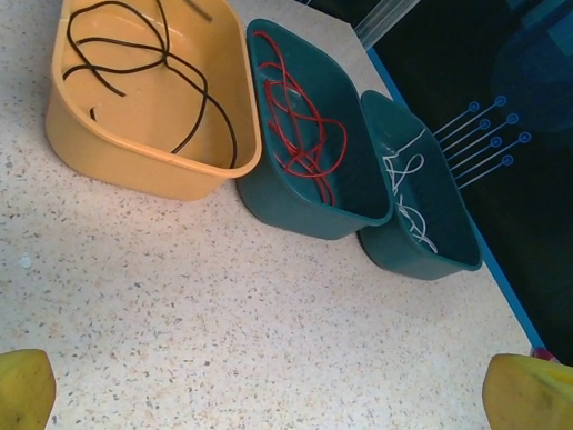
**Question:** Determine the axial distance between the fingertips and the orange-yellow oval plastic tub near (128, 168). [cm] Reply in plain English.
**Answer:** The fingertips would draw even with the orange-yellow oval plastic tub near (128, 168) after a forward move of 21.3 centimetres.

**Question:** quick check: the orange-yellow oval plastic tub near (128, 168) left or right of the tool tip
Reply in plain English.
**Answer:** To line up with the orange-yellow oval plastic tub near (128, 168), the gripper must shift left.

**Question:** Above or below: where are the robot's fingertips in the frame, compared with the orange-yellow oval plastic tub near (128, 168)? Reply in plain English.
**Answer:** The robot's fingertips appear below the orange-yellow oval plastic tub near (128, 168) in the frame.

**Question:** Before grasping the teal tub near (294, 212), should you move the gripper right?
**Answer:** yes

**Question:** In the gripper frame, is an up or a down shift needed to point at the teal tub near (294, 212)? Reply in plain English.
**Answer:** For pointing at the teal tub near (294, 212), the required vertical shift in the gripper frame is down.

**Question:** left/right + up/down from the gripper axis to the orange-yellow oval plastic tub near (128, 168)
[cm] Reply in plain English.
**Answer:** Aligning the claw with the orange-yellow oval plastic tub near (128, 168) in the end effector's frame takes 9.7 centimetres to the left and 3.3 centimetres down.

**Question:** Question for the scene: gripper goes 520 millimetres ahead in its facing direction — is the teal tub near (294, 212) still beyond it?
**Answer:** no

